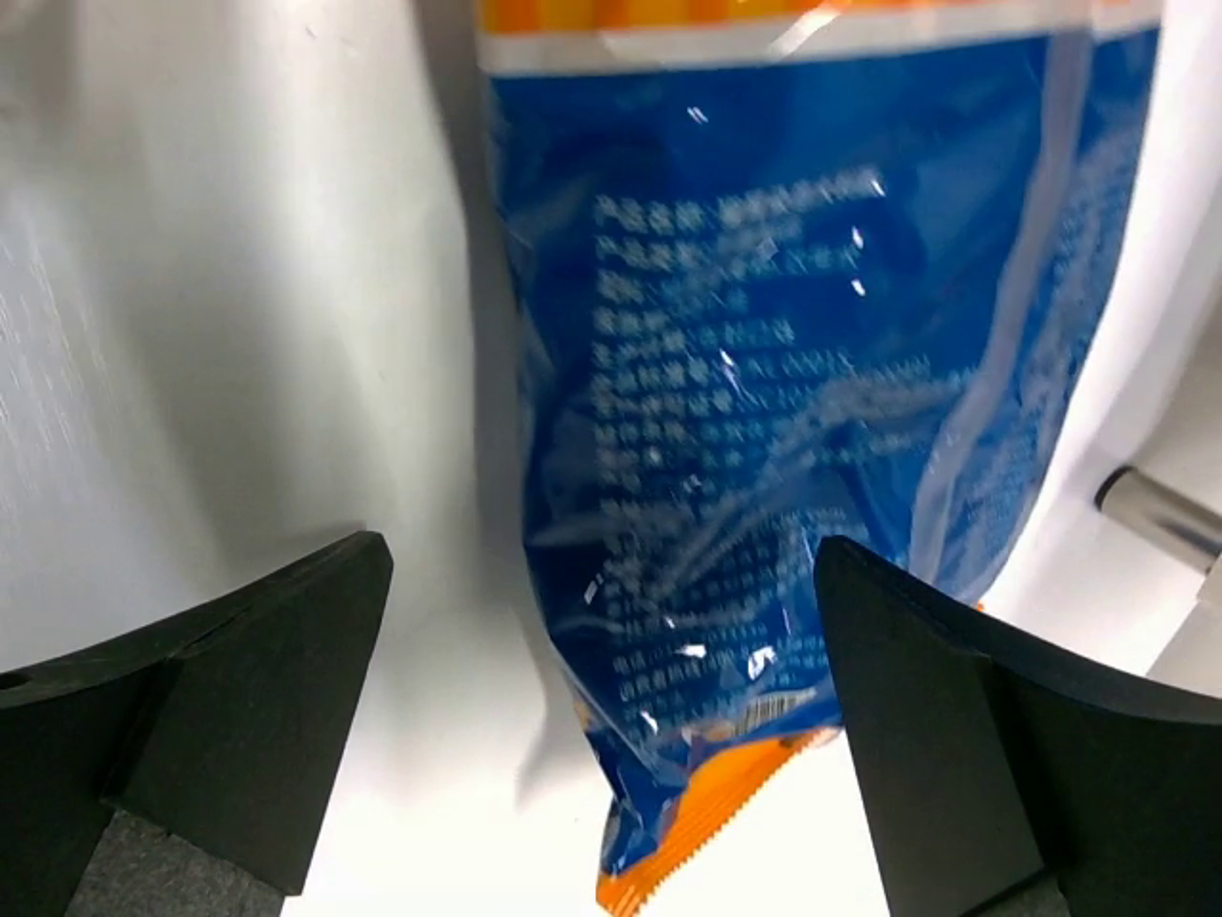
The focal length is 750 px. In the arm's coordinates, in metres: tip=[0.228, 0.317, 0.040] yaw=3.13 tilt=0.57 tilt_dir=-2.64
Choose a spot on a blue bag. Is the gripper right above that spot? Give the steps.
Blue bag: at (764, 421)
Going straight down, the gripper lands at: (598, 549)
Error right in the picture: about 0.026 m
Error up in the picture: about 0.030 m
Picture right, in the arm's axes = (cos(yaw), sin(yaw)) = (cos(3.13), sin(3.13)) = (-1.000, 0.012)
Picture up, in the arm's axes = (-sin(yaw), cos(yaw)) = (-0.012, -1.000)
Move = error right * picture right + error up * picture up = 0.026 * (-1.000, 0.012) + 0.030 * (-0.012, -1.000) = (-0.026, -0.030) m
Target = tip + move = (0.228, 0.317) + (-0.026, -0.030) = (0.202, 0.287) m
Length of the move = sqrt((-0.026)^2 + (-0.030)^2) = 0.040 m
Lined up (within 0.02 m)? 0.040 >= 0.02, so no
